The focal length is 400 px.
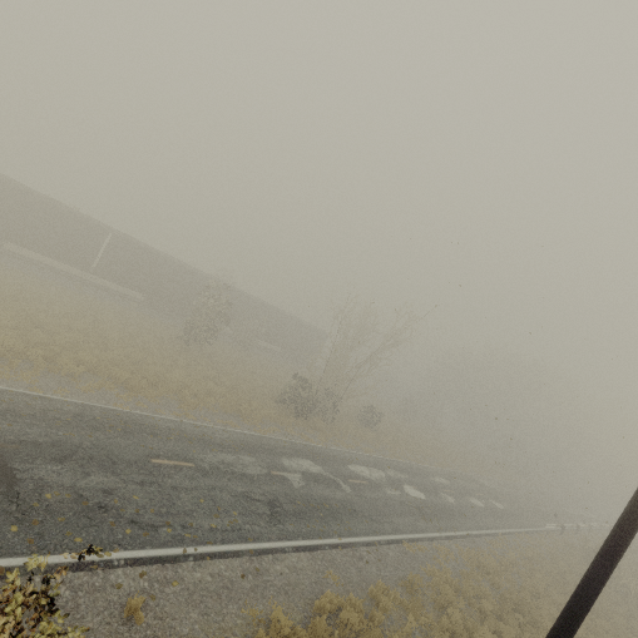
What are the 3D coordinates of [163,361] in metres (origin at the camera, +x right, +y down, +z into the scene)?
(-9.07, 2.48, 23.54)

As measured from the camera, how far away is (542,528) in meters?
30.4

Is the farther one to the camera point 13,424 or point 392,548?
point 392,548

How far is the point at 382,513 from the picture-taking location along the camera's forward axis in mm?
17904

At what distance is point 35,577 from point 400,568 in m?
11.5

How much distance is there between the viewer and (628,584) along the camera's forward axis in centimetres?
2353

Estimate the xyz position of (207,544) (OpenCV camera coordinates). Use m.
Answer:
(-2.86, 5.78, 10.44)

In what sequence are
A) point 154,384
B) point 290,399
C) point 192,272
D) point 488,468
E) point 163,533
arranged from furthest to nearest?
point 488,468 → point 192,272 → point 290,399 → point 154,384 → point 163,533

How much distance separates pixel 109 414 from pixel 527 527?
28525 millimetres

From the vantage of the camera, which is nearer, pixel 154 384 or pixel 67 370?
pixel 67 370

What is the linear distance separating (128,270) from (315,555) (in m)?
27.8

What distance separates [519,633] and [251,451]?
456 inches

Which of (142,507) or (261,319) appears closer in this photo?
(142,507)

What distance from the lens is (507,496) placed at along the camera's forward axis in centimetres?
3459

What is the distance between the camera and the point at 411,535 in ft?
56.7

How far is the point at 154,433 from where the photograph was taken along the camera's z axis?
575 inches

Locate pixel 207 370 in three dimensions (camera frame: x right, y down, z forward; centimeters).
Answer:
(-723, 333, 2616)

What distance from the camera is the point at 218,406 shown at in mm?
21534

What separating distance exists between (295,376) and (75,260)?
61.6 feet

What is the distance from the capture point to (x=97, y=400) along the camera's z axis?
50.5 ft

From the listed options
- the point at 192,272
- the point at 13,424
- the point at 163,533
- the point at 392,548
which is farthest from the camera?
the point at 192,272
